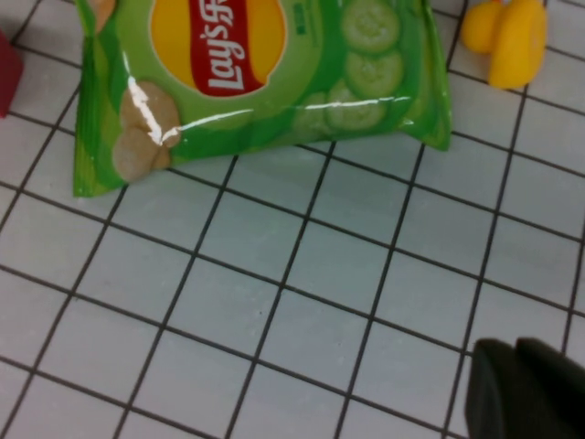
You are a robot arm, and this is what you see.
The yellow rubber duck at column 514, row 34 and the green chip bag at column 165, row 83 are 0.19m apart.
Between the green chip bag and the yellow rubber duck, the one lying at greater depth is the yellow rubber duck.
